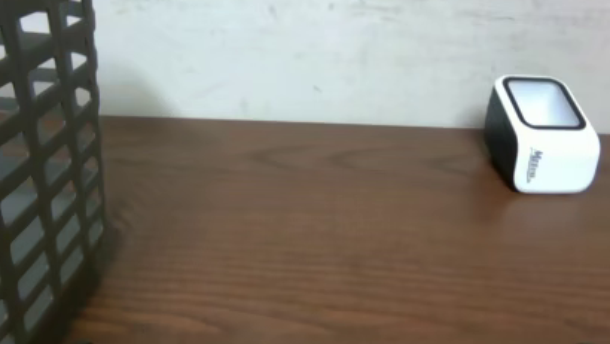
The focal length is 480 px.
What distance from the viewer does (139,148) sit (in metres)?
0.542

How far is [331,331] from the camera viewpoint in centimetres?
31.7

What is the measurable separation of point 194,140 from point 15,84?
349 mm

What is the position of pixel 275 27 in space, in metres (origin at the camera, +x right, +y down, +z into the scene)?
(-0.033, -0.165, 0.568)

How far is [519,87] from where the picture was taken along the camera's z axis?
51.8 centimetres

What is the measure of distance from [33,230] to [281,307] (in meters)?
0.161

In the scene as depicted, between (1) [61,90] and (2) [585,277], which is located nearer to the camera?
(1) [61,90]

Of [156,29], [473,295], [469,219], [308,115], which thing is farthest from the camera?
[308,115]

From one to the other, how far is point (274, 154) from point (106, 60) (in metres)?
0.233

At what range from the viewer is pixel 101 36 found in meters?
0.573

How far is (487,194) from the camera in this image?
1.574ft

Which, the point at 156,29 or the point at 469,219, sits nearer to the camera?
the point at 469,219

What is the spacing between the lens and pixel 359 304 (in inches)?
13.34

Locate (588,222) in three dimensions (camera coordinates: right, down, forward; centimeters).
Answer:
(26.9, 4.8, 44.2)

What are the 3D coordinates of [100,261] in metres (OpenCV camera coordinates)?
(-0.156, 0.069, 0.373)

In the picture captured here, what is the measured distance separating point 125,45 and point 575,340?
1.768 feet

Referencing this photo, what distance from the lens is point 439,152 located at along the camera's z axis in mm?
559

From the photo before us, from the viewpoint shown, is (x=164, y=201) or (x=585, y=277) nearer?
(x=585, y=277)

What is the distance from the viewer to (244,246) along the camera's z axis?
39.4 cm

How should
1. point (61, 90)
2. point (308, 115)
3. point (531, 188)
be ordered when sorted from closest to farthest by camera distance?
point (61, 90)
point (531, 188)
point (308, 115)

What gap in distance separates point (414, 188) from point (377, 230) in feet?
0.289

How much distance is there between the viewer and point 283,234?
1.347ft

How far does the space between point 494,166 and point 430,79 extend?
135mm
